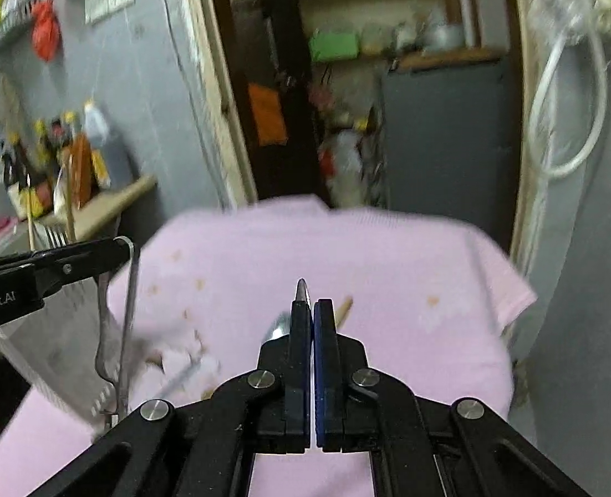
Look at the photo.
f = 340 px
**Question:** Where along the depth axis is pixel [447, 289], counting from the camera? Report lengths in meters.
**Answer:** 0.337 m

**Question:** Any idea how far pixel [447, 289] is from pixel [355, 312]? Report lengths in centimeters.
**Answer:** 10.2 cm

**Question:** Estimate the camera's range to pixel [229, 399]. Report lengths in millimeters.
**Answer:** 72 mm

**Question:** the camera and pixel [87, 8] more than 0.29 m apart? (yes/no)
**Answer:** yes

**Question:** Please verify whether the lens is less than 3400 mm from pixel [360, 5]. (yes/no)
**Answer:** yes

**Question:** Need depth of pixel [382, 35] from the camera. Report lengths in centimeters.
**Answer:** 156.3 cm

